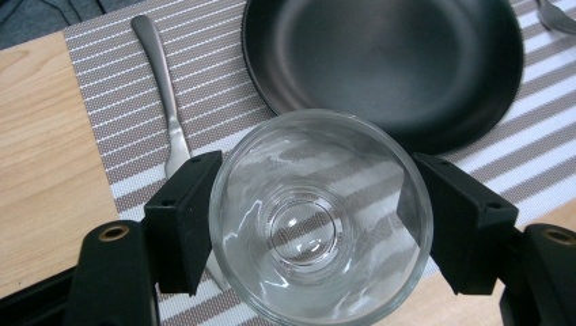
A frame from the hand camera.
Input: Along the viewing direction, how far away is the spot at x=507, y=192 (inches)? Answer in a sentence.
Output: From the lens, the spot at x=507, y=192 is about 8.4 in away.
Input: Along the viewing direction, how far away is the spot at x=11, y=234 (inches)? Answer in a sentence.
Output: From the lens, the spot at x=11, y=234 is about 8.2 in away.
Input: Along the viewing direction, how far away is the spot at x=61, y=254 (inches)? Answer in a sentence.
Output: From the lens, the spot at x=61, y=254 is about 8.0 in away.
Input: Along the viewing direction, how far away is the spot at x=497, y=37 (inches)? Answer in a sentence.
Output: From the lens, the spot at x=497, y=37 is about 8.9 in away.
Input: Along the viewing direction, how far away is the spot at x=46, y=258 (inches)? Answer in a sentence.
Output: From the lens, the spot at x=46, y=258 is about 8.0 in away.
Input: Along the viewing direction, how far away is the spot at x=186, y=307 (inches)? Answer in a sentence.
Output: From the lens, the spot at x=186, y=307 is about 7.6 in away.
